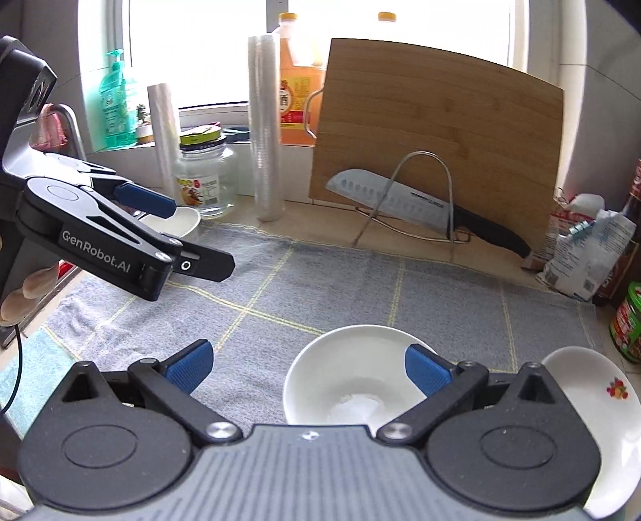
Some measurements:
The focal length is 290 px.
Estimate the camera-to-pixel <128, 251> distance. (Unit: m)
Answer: 0.11 metres
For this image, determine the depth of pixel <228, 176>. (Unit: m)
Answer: 0.48 metres
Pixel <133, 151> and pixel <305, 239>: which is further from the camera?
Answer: pixel <133, 151>
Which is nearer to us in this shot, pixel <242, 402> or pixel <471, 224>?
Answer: pixel <242, 402>
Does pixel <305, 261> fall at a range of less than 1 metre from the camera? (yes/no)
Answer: yes
